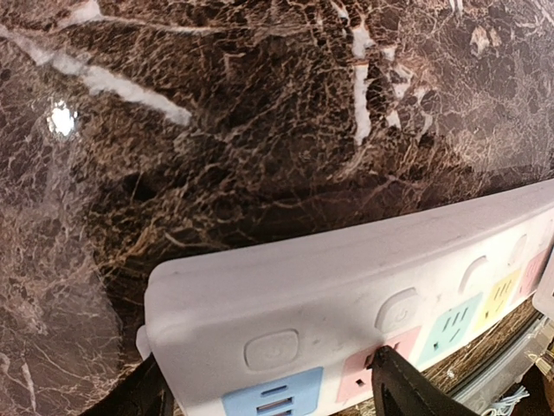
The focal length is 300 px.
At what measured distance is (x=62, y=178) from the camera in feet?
0.223

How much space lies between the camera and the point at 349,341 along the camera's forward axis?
82mm

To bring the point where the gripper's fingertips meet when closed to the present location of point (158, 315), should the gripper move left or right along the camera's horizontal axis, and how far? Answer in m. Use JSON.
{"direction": "left", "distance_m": 0.029}

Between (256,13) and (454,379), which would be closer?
(256,13)

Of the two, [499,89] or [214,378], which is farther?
[499,89]

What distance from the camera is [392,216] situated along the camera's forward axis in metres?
0.110

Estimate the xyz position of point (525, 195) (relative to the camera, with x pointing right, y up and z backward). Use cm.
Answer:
(13.8, 0.7, -11.9)

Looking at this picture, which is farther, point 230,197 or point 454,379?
point 454,379

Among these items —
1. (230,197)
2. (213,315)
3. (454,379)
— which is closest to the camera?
(213,315)

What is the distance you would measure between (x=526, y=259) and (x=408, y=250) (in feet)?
0.336

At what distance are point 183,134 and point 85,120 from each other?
2.7cm

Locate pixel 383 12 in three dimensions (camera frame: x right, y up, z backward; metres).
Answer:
(0.037, 0.063, -0.077)

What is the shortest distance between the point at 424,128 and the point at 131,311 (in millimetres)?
125

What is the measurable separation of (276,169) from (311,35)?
0.041 meters

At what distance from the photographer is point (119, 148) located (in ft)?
0.232

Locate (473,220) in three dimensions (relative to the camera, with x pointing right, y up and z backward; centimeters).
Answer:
(8.2, -0.5, -10.0)

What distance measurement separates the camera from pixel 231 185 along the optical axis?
3.34 inches

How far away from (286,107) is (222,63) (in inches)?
0.86

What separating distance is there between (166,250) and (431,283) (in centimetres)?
8.5

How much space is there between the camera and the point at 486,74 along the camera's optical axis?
0.324 ft

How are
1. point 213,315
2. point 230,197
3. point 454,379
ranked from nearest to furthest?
point 213,315, point 230,197, point 454,379

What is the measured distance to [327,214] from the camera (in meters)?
0.099

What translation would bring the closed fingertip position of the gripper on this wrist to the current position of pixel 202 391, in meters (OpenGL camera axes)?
(-0.022, 0.001, 0.018)

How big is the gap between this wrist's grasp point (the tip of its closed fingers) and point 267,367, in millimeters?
19

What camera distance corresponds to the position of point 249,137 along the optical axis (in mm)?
81

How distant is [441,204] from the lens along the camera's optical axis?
0.117 metres

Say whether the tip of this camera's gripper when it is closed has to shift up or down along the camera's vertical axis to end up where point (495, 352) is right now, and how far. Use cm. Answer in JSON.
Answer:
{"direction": "down", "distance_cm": 12.7}
